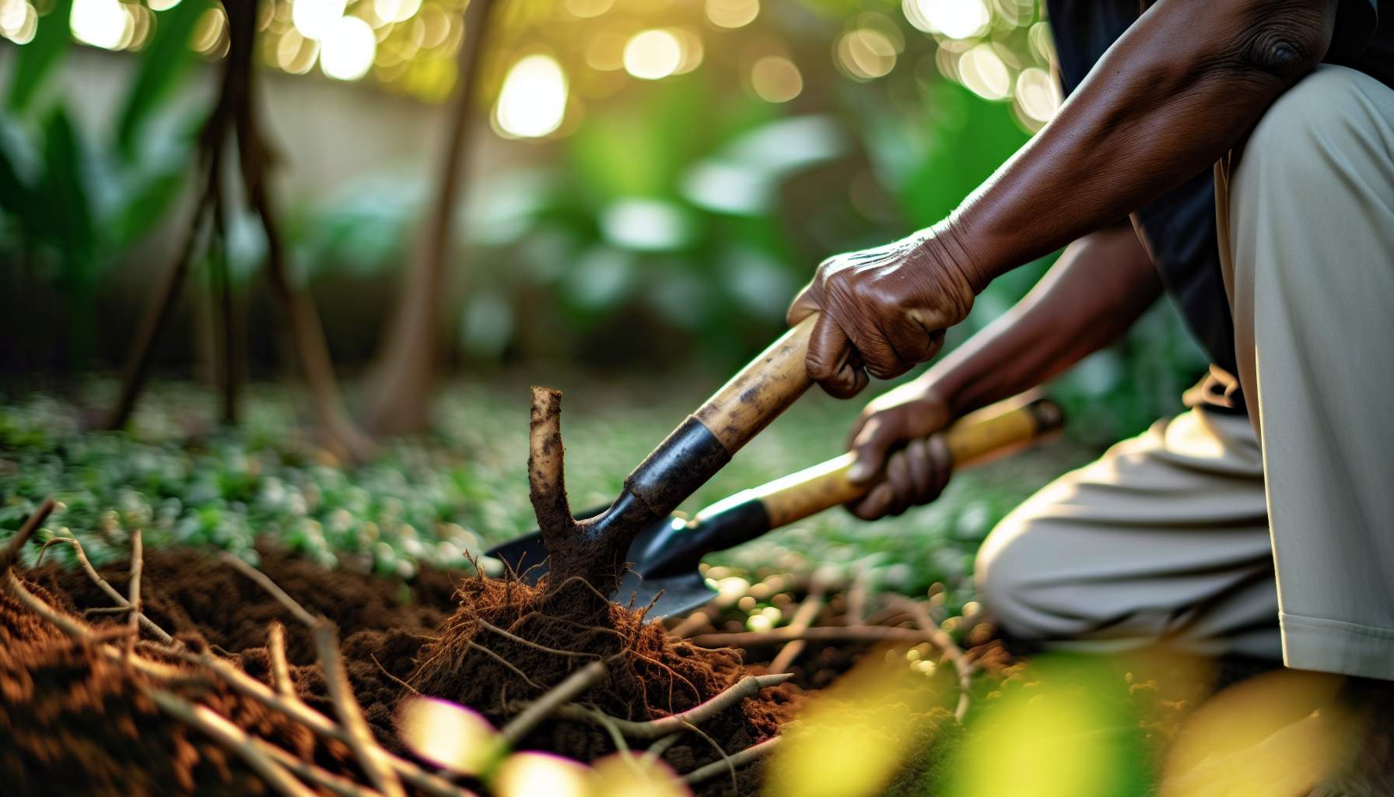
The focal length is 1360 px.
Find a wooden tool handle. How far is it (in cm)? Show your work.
Pixel: (959, 440)
Edges: (697, 518), (1059, 412)
Size in pixels = √((1059 - 697)² + (518 - 412)²) = 377 px
Physical size ≈ 31.7 cm
Distance = focal length × physical size / size in pixels = 1360 × 31.7 / 377 = 114.4 cm
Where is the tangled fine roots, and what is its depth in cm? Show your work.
Pixel: (572, 638)
Edges: (441, 633), (792, 710)
Size in pixels = √((792 - 441)² + (710 - 633)²) = 359 px
Physical size ≈ 23.0 cm
Distance = focal length × physical size / size in pixels = 1360 × 23.0 / 359 = 87.1 cm
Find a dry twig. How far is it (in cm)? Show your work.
Pixel: (677, 718)
Edges: (524, 709), (792, 675)
Size in pixels = √((792 - 524)² + (709 - 675)²) = 270 px
Physical size ≈ 16.6 cm
Distance = focal length × physical size / size in pixels = 1360 × 16.6 / 270 = 83.6 cm
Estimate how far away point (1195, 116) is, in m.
0.85
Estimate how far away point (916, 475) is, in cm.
112.1
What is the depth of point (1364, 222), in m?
0.86
